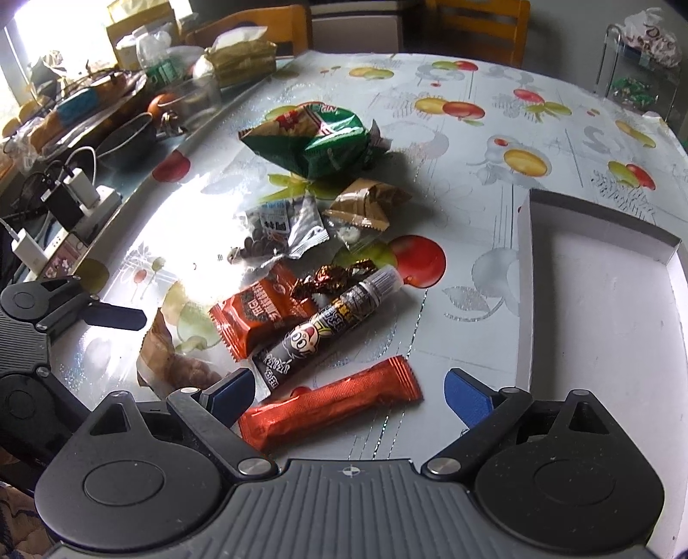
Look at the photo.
Question: Distance between the red bar at 331,406 and the tube at 327,327 please
[1] 1 centimetre
[2] 3 centimetres
[3] 5 centimetres
Answer: [3]

Question: depth from camera for the box at 602,309
[1] 12 centimetres
[2] 21 centimetres
Answer: [2]

Question: Depth estimate for the point at 82,311, please.
[1] 29 centimetres
[2] 17 centimetres
[3] 10 centimetres
Answer: [2]

Question: Please report the distance between the lens and the tube at 327,327.
[1] 22 centimetres
[2] 97 centimetres
[3] 46 centimetres
Answer: [1]

Question: Next: the point at 109,325 or the point at 278,41, which is closer to the camera?
[1] the point at 109,325
[2] the point at 278,41
Answer: [1]

Question: Quick check: how far is the box at 602,309 from the point at 352,278?
[1] 21 centimetres
[2] 38 centimetres
[3] 67 centimetres
Answer: [1]

